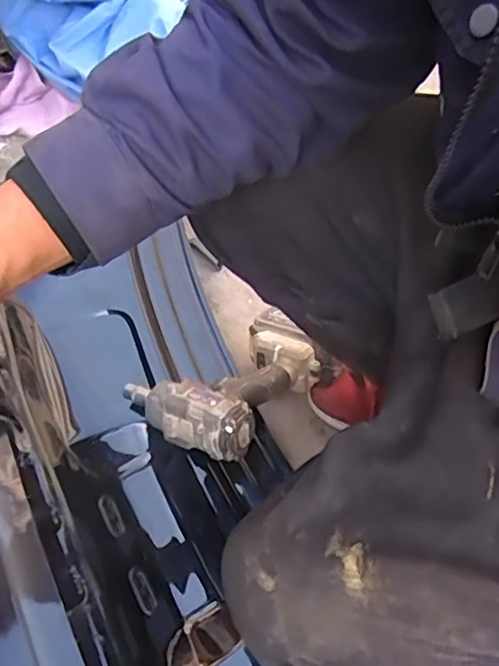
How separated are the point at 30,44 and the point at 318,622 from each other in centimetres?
114.0

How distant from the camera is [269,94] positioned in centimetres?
37.9

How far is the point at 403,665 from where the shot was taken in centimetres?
45.8

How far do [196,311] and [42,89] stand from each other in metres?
0.658

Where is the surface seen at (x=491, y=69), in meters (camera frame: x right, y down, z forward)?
(0.083, -0.090, 0.208)

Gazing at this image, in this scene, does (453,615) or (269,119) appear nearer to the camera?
(269,119)

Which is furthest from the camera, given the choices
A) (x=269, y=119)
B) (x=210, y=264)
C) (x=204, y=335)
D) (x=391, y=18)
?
(x=210, y=264)

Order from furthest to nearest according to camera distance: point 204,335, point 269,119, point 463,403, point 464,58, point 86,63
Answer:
point 86,63, point 204,335, point 463,403, point 269,119, point 464,58

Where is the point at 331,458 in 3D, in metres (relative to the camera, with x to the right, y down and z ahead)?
(0.068, 0.104, 0.502)

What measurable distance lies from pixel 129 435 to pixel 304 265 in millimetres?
358

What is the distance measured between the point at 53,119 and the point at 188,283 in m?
0.594

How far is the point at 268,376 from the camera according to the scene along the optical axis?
2.333ft

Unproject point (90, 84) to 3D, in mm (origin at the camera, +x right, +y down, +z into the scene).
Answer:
(-99, -155, 373)

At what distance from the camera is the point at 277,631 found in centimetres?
48.2

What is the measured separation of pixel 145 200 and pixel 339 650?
14.24 inches

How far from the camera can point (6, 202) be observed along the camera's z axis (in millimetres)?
345

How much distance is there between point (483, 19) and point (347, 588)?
38.1cm

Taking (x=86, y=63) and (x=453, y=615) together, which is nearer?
(x=453, y=615)

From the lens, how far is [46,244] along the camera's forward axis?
354mm

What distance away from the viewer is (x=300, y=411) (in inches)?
31.45

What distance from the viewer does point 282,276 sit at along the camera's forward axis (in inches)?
19.72

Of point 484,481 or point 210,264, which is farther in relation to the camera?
point 210,264

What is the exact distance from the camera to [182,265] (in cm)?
81.4
